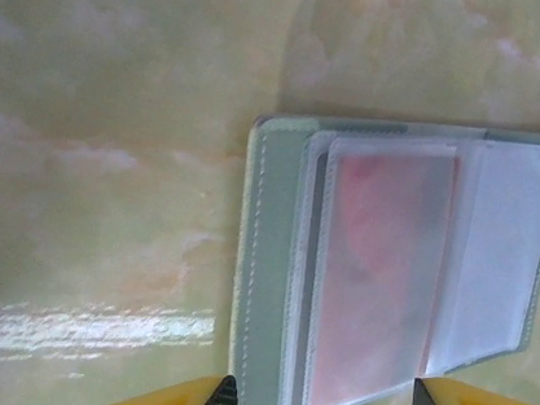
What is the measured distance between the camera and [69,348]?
0.432ft

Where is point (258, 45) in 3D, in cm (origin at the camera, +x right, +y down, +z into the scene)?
(-0.3, -4.2, 13.7)

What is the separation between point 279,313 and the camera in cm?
15.4

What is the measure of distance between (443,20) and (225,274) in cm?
11.0

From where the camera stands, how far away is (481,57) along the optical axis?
181mm

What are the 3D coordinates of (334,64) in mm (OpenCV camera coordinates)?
(19, -41, 150)

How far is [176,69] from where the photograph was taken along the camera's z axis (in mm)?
128

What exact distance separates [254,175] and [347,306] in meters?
0.06

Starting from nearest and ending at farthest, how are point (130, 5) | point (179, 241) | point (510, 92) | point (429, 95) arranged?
point (130, 5) → point (179, 241) → point (429, 95) → point (510, 92)

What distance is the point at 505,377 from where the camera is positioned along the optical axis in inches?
9.65

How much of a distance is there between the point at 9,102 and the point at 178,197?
0.04 meters

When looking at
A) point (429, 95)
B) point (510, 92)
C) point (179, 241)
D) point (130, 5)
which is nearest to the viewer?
point (130, 5)

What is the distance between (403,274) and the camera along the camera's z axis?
17.5 cm

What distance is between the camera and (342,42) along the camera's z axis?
14.9 centimetres

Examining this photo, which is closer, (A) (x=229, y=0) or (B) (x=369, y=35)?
(A) (x=229, y=0)

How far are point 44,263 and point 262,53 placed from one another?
76 millimetres

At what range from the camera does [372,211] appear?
160 millimetres

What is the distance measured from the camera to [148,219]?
134mm

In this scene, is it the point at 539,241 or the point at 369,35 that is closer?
the point at 369,35

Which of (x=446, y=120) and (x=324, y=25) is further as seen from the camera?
(x=446, y=120)

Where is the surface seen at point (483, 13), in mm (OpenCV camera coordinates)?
(76, -68, 176)

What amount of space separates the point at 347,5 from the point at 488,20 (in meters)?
0.07

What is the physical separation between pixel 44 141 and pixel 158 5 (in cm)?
4.1
